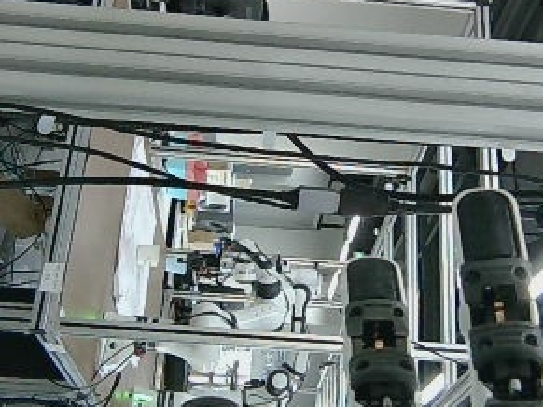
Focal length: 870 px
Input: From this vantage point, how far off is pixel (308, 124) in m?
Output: 0.504
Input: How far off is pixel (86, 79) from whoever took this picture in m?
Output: 0.496
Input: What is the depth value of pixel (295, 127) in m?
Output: 0.507
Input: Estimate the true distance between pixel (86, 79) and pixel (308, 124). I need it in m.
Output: 0.129
